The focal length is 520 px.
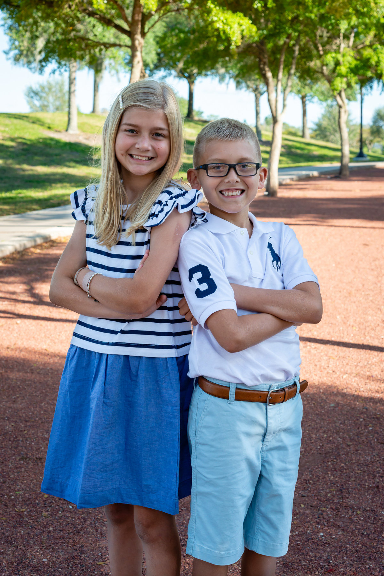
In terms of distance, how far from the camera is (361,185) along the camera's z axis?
63.8 ft

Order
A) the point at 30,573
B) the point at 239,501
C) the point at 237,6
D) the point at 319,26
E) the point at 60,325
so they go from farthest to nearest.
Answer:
the point at 319,26, the point at 237,6, the point at 60,325, the point at 30,573, the point at 239,501

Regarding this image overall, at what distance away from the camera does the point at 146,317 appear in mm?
1858

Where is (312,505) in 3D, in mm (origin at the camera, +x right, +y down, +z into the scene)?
(673, 1212, 2896)

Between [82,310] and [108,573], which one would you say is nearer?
[82,310]

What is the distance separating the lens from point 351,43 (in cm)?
2027

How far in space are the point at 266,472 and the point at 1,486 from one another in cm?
194

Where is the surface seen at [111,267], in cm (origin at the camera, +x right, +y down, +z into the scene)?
(-30, -7, 189)

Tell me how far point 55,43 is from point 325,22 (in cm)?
866

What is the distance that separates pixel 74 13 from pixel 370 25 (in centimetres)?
1089

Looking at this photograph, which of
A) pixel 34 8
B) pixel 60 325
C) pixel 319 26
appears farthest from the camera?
pixel 319 26

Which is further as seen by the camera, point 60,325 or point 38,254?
point 38,254

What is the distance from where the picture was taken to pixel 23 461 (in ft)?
10.8

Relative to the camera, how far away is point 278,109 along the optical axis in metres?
15.8

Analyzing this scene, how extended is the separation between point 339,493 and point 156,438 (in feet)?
5.35

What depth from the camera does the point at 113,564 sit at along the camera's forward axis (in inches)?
82.7

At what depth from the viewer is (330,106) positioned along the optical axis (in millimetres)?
74812

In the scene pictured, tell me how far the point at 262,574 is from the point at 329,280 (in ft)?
19.5

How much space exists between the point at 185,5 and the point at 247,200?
440 inches

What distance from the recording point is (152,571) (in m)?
1.89

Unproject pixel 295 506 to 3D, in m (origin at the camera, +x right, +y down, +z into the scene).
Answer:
(0.58, 1.22, 2.91)

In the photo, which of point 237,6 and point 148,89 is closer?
point 148,89

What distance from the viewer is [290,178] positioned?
21109mm
